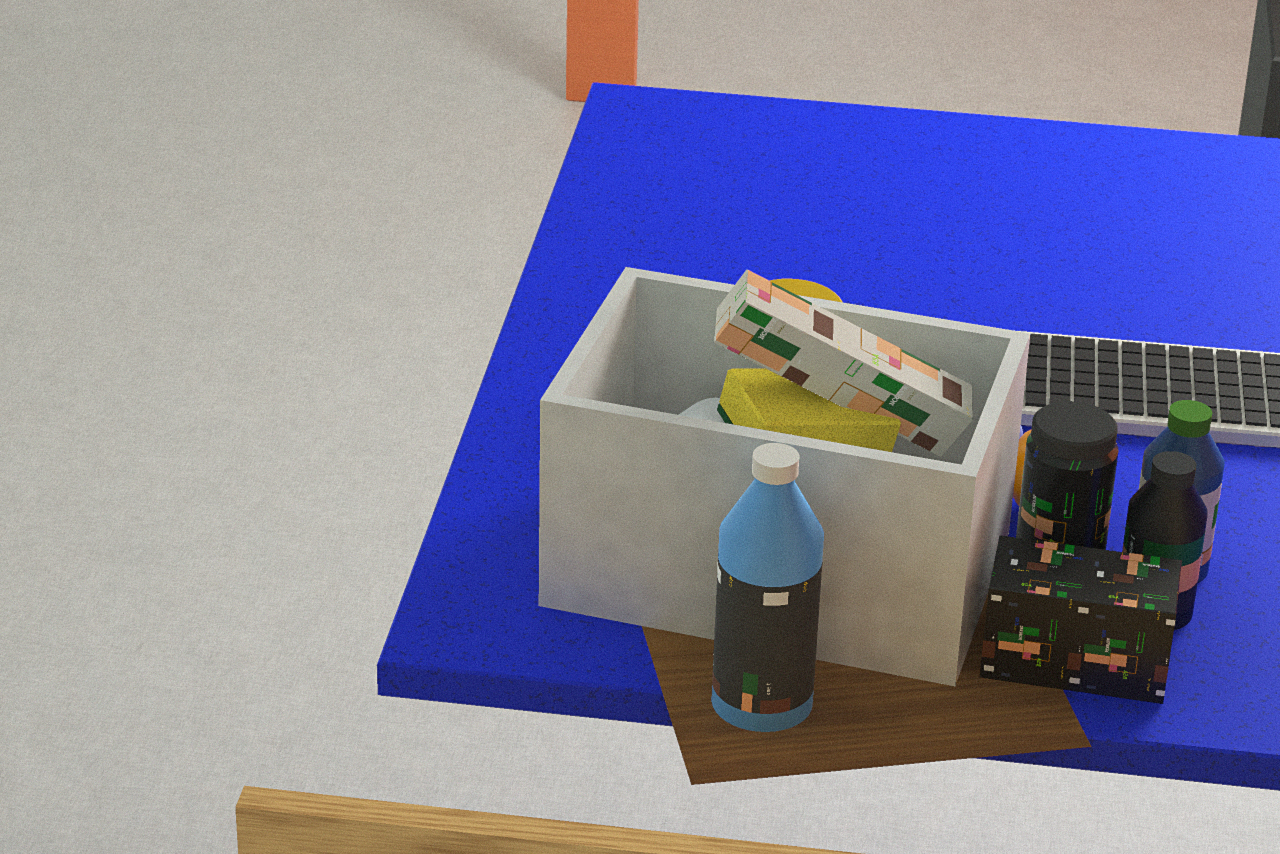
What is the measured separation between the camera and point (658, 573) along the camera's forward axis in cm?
204.5

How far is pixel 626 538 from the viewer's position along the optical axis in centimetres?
203.8

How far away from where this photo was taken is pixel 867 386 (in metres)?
2.045

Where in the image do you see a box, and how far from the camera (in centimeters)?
(1080,619), 198.7 centimeters

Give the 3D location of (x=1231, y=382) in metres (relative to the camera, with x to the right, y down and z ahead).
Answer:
(0.470, -0.035, 2.347)

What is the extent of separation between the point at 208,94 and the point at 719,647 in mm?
2992

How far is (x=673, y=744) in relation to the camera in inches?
131.74

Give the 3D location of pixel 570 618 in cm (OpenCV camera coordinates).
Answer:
(-4.9, 13.5, 207.8)

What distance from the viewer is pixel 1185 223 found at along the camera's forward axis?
8.583ft

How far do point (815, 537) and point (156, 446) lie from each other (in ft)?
6.837

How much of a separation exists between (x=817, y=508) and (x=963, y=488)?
10.3 cm

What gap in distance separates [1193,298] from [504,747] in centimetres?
114.2

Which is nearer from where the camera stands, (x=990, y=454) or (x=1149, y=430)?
(x=990, y=454)

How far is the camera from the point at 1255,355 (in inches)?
93.88

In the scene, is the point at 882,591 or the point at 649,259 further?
the point at 649,259

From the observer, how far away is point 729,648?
6.395ft

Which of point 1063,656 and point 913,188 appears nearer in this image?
point 1063,656

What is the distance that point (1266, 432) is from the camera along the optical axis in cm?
229.0
